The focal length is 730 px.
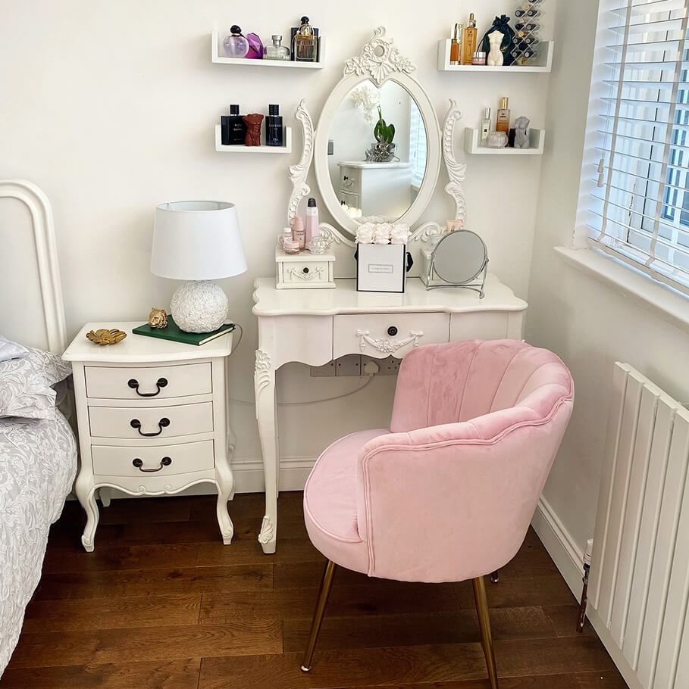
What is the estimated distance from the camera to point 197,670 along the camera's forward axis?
75.5 inches

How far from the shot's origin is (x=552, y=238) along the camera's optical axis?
241 centimetres

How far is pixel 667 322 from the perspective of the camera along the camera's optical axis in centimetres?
171

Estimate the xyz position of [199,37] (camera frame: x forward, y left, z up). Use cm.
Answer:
(226, 45, 96)

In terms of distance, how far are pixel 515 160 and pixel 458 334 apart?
70 cm

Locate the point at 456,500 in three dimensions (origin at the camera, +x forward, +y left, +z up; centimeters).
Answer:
(161, -25, -34)

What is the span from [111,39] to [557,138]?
144cm

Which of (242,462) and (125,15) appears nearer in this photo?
(125,15)

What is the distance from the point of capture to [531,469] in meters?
1.63

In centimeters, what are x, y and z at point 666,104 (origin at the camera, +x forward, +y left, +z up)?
(181, -80, 60)

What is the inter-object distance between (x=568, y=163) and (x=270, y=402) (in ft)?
3.90

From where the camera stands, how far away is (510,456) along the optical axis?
5.16ft

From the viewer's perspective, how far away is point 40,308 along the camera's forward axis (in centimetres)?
234

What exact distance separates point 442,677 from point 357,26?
194 centimetres

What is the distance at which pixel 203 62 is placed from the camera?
7.49 ft

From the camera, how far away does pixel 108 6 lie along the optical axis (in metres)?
2.20

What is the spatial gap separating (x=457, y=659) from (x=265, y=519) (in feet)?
2.43

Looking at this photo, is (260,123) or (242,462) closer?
(260,123)

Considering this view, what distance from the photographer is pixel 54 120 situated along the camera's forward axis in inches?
89.7

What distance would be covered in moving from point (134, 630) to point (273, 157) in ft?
4.95
